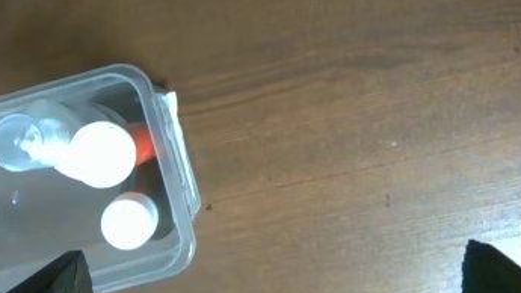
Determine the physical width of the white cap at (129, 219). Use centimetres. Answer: around 3.4 cm
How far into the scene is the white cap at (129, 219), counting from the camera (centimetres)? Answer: around 28.1 cm
